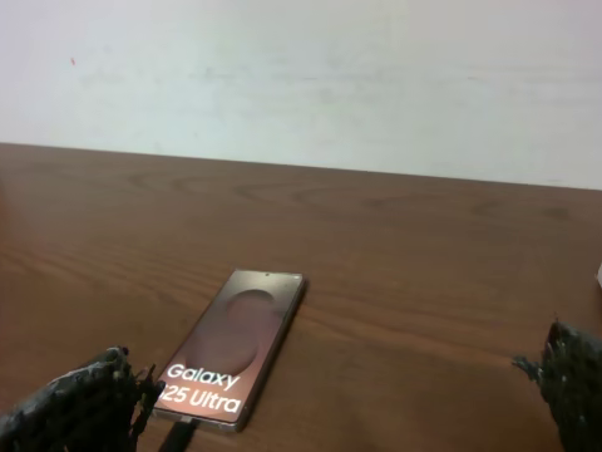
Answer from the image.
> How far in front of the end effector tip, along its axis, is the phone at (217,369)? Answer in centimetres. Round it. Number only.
15
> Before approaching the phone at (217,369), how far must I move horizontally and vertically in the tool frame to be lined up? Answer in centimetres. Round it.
8 left, then 15 down
